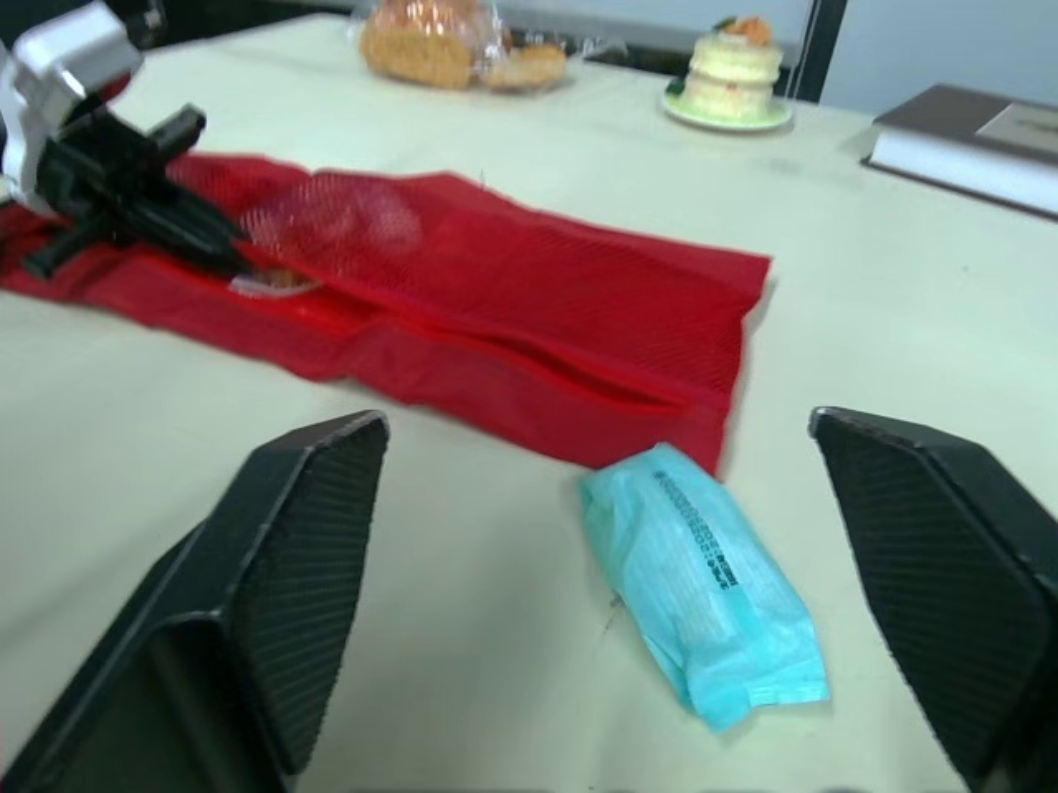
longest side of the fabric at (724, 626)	9 centimetres
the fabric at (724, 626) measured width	5 centimetres
